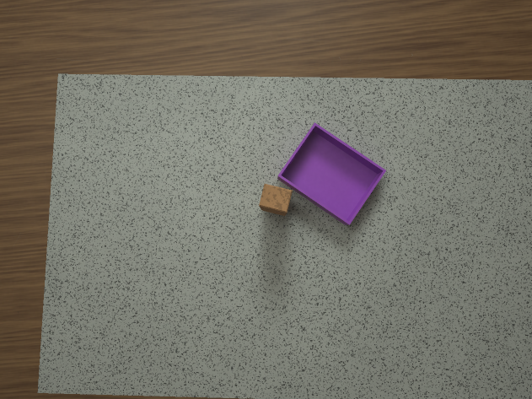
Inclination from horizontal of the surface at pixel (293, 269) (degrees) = 0
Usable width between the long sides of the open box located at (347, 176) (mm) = 50
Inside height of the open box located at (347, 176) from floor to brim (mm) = 17
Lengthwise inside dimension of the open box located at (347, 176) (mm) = 66
